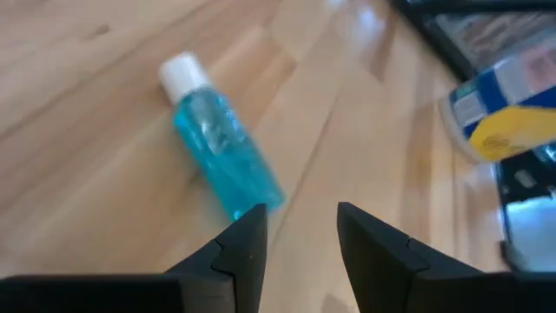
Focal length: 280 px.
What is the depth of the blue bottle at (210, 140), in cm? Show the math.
Real span ≈ 2.9 cm
Edges: (191, 152), (240, 123)
Span in pixels = √((240 - 191)² + (152 - 123)²) = 57 px
Depth = focal length × real span / span in pixels = 280 × 2.9 / 57 = 14.2 cm
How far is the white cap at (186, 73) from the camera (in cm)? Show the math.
Real span ≈ 2.2 cm
Edges: (163, 86), (202, 66)
Span in pixels = √((202 - 163)² + (86 - 66)²) = 44 px
Depth = focal length × real span / span in pixels = 280 × 2.2 / 44 = 14.0 cm
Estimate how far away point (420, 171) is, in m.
0.28
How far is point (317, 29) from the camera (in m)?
0.27
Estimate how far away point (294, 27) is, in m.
0.25
